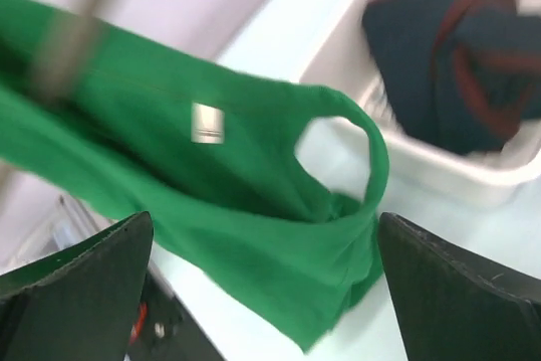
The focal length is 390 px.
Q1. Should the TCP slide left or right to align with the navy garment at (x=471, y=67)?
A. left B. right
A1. B

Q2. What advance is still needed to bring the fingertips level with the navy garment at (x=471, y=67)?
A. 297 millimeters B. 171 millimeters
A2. A

